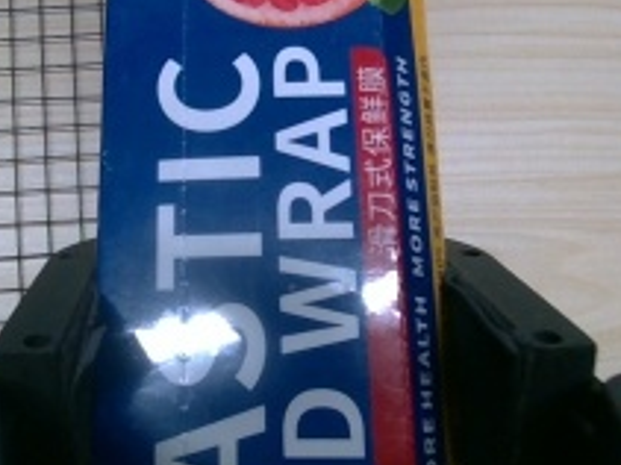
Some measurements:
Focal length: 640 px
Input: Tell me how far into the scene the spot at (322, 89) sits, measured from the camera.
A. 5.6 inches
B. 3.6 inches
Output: B.
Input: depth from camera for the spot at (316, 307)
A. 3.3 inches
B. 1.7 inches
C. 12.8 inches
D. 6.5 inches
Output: A.
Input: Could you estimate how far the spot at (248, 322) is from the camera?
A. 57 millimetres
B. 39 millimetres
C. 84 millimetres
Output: C.
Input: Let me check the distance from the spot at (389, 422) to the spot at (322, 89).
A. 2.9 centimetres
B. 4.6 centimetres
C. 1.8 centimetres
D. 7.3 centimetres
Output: B.
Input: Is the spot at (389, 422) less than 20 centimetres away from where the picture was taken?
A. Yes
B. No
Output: A.
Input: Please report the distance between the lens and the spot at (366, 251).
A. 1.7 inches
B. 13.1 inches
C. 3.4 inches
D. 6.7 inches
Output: C.
